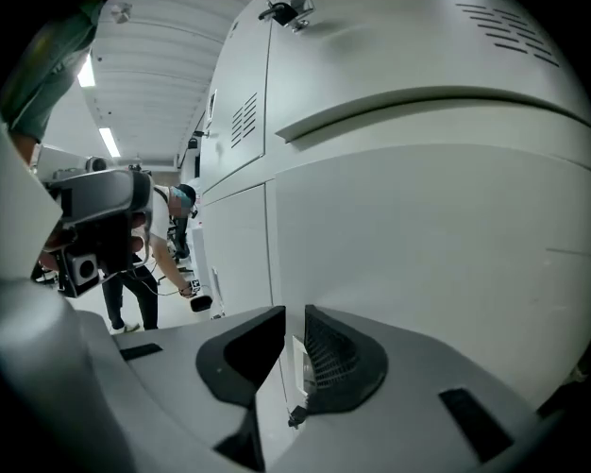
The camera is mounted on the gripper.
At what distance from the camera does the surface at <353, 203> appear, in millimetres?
91 millimetres
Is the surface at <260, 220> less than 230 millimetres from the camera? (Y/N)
Y
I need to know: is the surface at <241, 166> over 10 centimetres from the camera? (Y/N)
Y
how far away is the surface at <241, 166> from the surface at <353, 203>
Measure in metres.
0.150 metres
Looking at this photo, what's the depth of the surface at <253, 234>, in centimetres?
16.5 centimetres
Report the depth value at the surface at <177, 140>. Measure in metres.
2.370 metres
